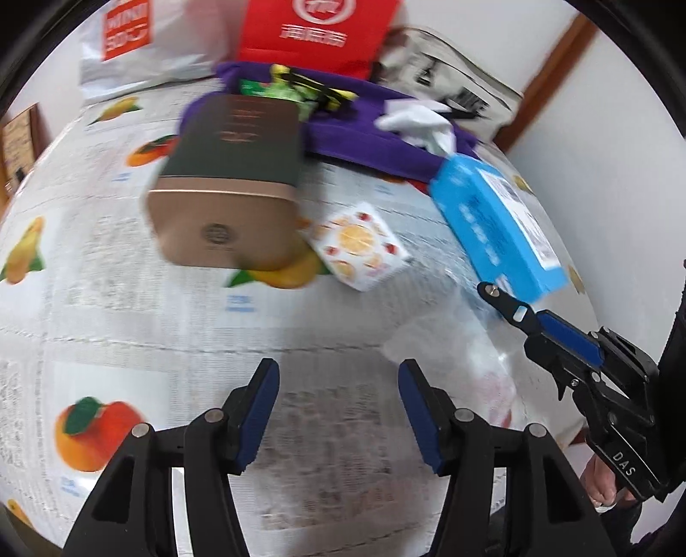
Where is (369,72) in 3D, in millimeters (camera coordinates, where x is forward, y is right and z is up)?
(335, 54, 396)

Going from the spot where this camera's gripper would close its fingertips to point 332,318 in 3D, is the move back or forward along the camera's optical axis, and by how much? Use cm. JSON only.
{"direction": "forward", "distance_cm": 2.9}

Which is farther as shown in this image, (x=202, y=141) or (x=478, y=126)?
(x=478, y=126)

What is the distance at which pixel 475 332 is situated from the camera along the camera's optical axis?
7.57 inches

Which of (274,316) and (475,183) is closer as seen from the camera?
(274,316)

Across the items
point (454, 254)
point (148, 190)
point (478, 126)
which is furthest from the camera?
point (478, 126)

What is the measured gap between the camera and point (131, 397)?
3.90 inches

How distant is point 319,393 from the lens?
13.6 centimetres

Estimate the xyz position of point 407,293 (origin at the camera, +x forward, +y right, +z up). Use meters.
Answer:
(0.187, 0.049, 0.003)

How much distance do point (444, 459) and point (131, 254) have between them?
7.68 inches

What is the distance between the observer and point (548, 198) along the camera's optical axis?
0.506 meters

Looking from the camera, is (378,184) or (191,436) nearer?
(191,436)

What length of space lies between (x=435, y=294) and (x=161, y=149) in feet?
0.915

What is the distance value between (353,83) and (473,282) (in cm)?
33.9

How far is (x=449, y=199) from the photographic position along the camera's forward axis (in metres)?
0.232

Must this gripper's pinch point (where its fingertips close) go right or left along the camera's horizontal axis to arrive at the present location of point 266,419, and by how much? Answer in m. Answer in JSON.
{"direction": "left", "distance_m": 0.027}

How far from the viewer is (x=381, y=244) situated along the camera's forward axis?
19.4 cm

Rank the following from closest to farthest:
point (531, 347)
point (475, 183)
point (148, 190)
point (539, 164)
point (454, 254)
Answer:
point (148, 190) → point (531, 347) → point (475, 183) → point (454, 254) → point (539, 164)

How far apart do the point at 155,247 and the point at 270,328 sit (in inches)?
3.81

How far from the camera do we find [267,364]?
0.107 meters

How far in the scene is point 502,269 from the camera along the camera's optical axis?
194 millimetres

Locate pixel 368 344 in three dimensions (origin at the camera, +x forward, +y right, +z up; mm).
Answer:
(159, 18, -29)

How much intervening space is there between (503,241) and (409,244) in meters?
0.083

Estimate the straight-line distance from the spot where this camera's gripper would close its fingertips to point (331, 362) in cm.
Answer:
1.7

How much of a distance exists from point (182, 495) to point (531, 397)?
0.908ft

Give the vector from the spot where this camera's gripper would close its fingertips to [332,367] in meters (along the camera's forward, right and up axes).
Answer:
(0.015, -0.004, -0.005)

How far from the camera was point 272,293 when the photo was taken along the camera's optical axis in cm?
15.5
